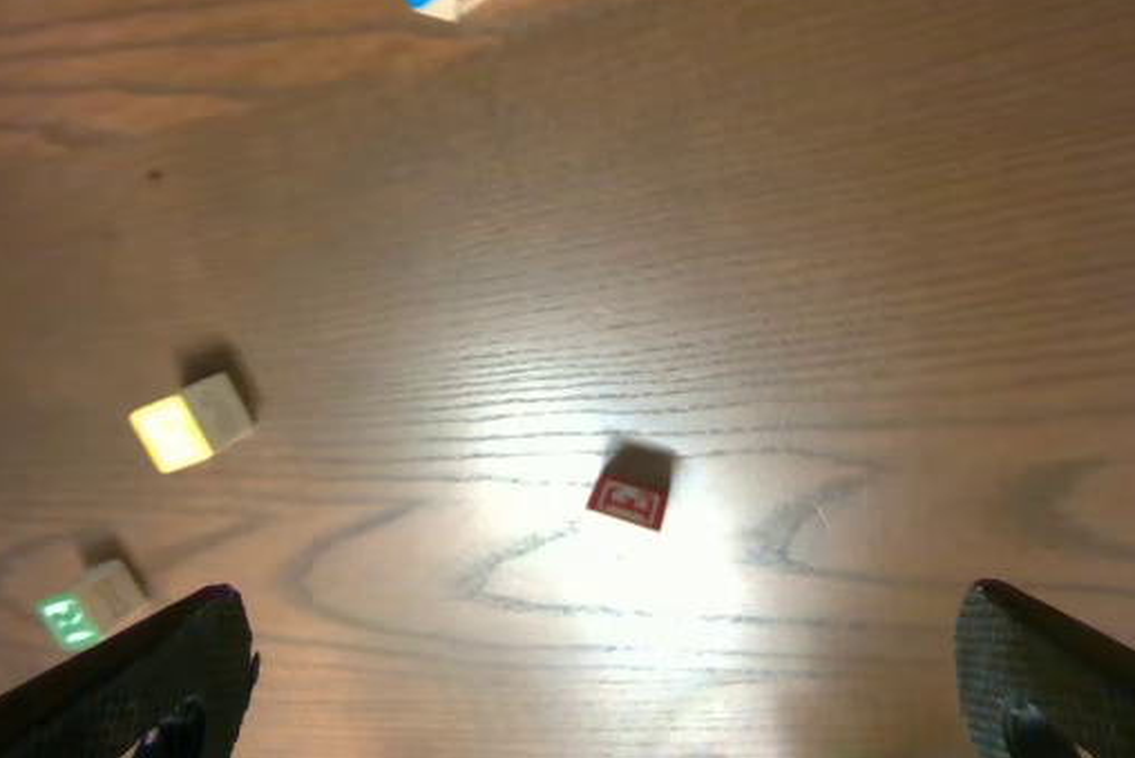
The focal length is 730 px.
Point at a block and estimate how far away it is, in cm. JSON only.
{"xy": [193, 421], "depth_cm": 30.4}
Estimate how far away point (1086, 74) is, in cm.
22.0
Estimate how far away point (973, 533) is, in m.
0.277
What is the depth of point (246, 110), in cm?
28.3
